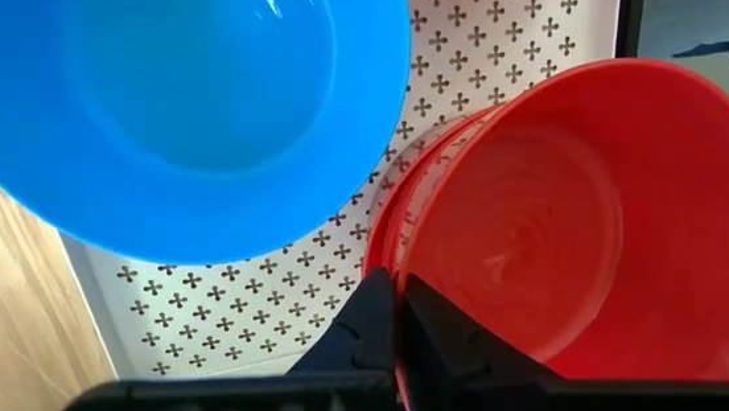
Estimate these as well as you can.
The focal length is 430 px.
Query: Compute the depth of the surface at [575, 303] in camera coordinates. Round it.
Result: 16 cm
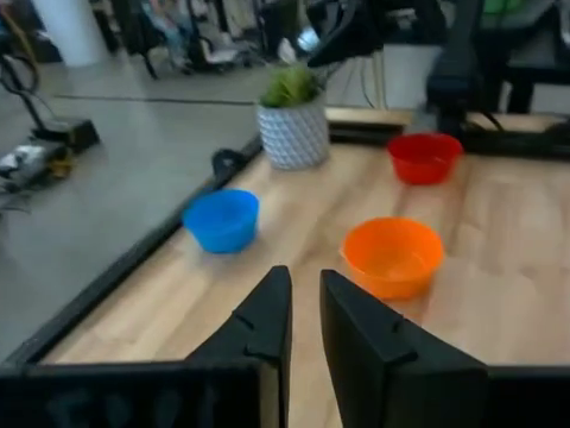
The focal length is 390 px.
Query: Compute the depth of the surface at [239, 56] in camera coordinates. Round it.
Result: 491 cm
